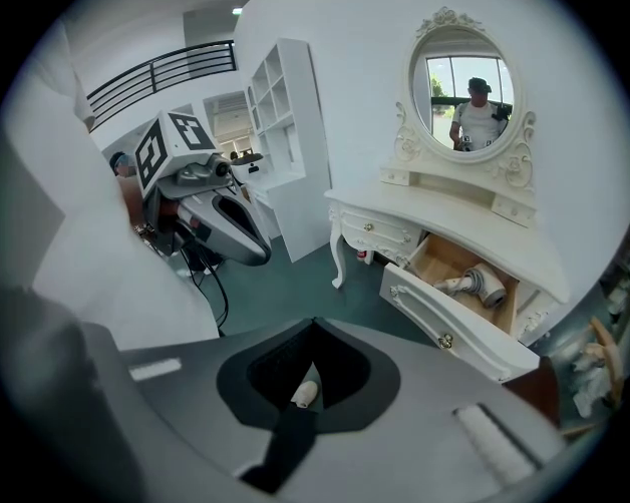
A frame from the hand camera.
Find any drawer and give the pixel.
445,321
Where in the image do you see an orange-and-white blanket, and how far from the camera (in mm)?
not visible
Which one is more in the foreground, point 365,275 or point 361,317?
point 361,317
